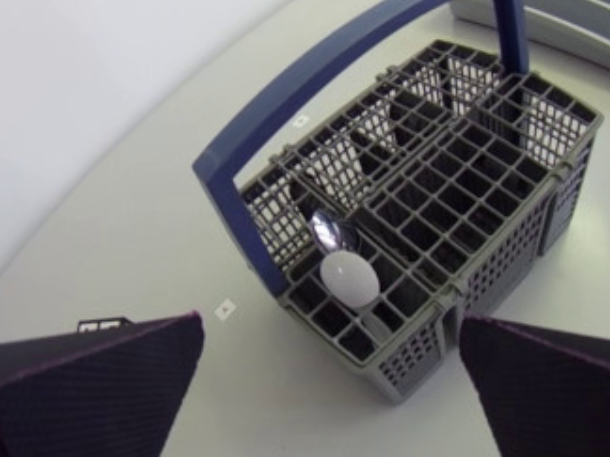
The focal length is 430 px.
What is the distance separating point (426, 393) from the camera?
0.279m

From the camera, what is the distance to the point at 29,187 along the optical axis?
0.547m

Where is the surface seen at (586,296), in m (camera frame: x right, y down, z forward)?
(0.212, 0.053, 0.270)

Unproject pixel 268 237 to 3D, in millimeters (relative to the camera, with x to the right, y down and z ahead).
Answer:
(-22, 6, 251)

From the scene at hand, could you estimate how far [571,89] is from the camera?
1.240 ft

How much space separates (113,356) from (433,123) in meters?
0.232

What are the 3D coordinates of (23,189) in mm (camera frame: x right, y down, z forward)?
(-425, -57, 541)

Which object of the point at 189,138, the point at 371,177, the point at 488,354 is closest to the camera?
the point at 488,354

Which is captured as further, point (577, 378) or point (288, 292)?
point (288, 292)

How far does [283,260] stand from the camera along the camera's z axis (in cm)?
23.6

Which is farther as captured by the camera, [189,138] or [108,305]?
[189,138]

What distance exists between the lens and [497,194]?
215mm

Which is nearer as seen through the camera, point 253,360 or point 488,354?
point 488,354

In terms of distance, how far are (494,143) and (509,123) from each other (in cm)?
1.9

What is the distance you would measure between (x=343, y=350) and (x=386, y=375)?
41 millimetres

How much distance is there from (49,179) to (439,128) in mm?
572

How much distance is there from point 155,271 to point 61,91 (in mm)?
322

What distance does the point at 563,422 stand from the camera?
62 millimetres

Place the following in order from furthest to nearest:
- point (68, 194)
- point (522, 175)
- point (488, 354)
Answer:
point (68, 194), point (522, 175), point (488, 354)

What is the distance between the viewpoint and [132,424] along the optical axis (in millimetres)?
71

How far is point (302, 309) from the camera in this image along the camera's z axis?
21.7 centimetres

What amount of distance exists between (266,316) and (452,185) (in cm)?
20.3

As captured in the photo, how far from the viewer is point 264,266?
207mm
